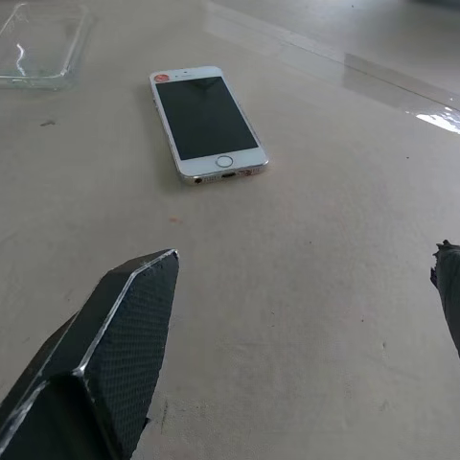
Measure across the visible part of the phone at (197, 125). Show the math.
Physical size ≈ 5.4 cm
Endpoints: (167, 135), (242, 111)
Size in the image = sqrt((242 - 167)^2 + (135 - 111)^2) = 79 px
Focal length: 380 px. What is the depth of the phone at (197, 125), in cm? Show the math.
Depth = focal length * physical size / size in the image = 380 * 5.4 / 79 = 26.0 cm
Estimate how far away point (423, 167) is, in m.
0.23
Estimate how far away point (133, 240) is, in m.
0.19
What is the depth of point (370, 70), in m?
0.31
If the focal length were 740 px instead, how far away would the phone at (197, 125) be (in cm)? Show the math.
Depth = focal length * physical size / size in the image = 740 * 5.4 / 79 = 50.6 cm
